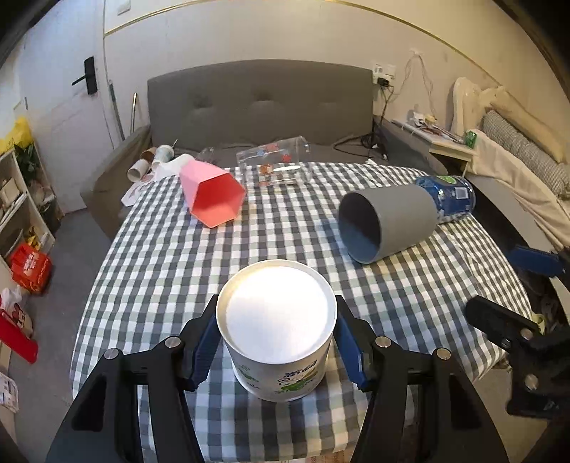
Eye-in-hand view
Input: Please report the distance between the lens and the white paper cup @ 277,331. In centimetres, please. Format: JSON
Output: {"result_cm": 8.7}
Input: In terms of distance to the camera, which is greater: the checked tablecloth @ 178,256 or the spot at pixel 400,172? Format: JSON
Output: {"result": "spot at pixel 400,172"}
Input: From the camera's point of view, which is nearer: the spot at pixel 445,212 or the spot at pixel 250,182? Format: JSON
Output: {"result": "spot at pixel 445,212"}
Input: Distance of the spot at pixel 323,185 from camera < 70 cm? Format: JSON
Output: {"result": true}
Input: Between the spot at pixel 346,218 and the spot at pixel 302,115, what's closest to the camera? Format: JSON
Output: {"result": "spot at pixel 346,218"}
